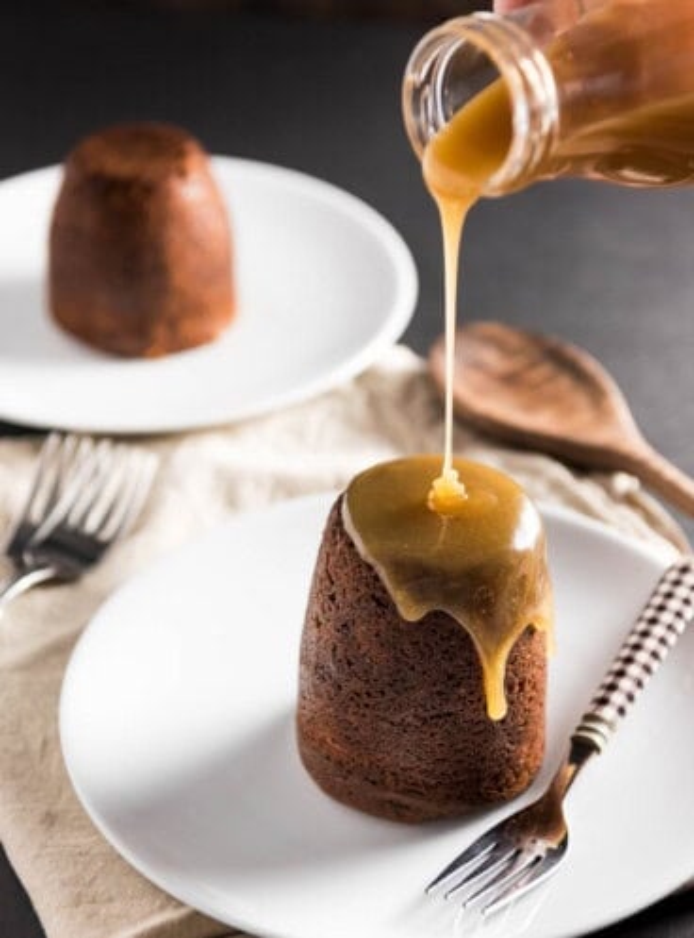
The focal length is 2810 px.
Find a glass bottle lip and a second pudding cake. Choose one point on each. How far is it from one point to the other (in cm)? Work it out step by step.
Glass bottle lip: pixel (508, 67), depth ≈ 61.8 cm
Second pudding cake: pixel (427, 646), depth ≈ 67.4 cm
Gap in the image plane ≈ 13.2 cm
Depth gap = 67.4 - 61.8 = 5.6 cm
Straight-line distance = sqrt(gap in the image plane^2 + depth gap^2) = sqrt(13.2^2 + 5.6^2) = 14.3 cm
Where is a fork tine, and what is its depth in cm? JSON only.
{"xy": [68, 487], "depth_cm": 81.9}
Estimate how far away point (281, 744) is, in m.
0.711
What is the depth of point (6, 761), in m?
0.709
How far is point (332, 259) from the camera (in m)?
0.954
